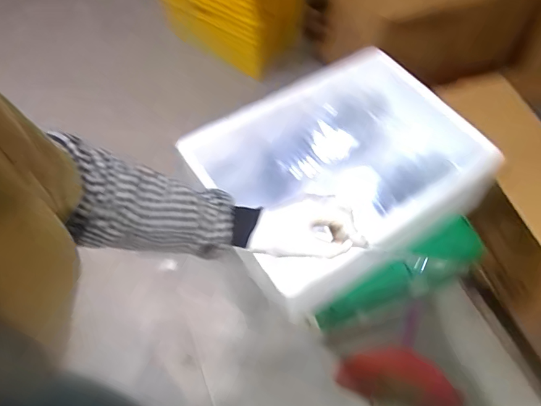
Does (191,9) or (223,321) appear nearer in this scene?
(223,321)

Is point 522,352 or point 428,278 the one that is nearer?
point 428,278

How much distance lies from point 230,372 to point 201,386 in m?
0.099

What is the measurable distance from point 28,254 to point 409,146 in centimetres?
89.4

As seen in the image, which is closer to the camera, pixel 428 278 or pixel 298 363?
pixel 428 278

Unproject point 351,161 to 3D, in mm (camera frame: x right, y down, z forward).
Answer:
(203, -103, 1052)

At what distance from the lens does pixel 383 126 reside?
1045mm

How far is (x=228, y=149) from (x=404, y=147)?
419mm

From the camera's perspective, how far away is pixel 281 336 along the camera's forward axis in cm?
137.1

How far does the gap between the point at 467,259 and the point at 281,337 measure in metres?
0.647

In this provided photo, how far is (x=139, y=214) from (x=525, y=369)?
1398 millimetres

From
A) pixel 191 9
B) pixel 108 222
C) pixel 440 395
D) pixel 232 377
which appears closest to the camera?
pixel 108 222

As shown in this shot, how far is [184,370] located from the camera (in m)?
1.369

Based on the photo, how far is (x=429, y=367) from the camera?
122.5 centimetres

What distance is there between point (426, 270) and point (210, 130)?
586 millimetres

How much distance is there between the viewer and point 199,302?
4.758 ft

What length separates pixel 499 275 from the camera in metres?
1.210

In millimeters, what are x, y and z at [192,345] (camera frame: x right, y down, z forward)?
(-251, 465, 1402)

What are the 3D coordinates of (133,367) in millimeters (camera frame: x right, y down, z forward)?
(-431, 522, 1372)

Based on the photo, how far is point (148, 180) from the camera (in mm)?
464

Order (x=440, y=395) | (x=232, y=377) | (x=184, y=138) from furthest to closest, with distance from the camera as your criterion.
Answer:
(x=232, y=377), (x=440, y=395), (x=184, y=138)

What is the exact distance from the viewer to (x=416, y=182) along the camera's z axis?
0.944m

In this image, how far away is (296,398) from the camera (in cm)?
126.9
